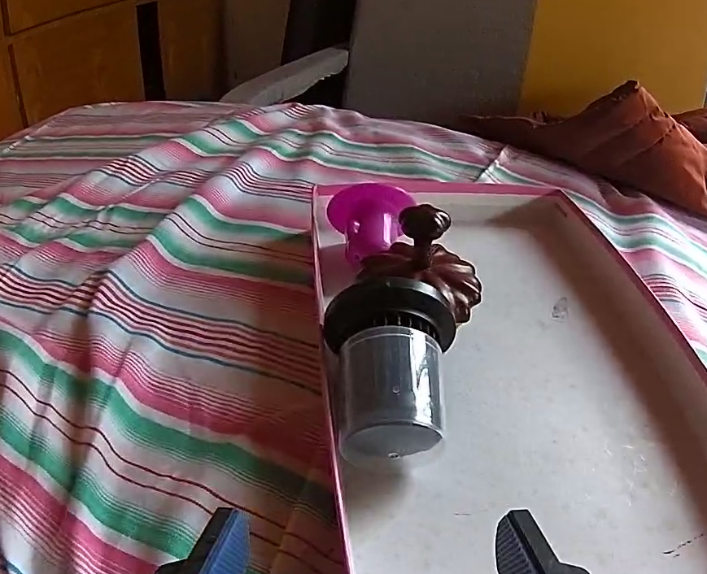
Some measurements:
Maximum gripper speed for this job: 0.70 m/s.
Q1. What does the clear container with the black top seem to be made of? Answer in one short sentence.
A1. It seems to be made of clear plastic.

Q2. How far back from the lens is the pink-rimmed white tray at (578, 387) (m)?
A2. The pink-rimmed white tray at (578, 387) sits 0.234 m from the camera.

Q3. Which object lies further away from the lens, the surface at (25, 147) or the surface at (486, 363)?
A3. Of the surface at (25, 147) and the surface at (486, 363), the one sitting further away is the surface at (25, 147).

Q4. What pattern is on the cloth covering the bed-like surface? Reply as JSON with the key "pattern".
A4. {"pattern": "stripes"}

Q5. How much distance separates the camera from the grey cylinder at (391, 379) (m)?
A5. The distance between the lens and the grey cylinder at (391, 379) is 0.185 m.

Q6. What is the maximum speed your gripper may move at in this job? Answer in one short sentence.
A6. My gripper may move at up to 0.70 m/s.

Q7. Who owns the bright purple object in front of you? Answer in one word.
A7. Unknown

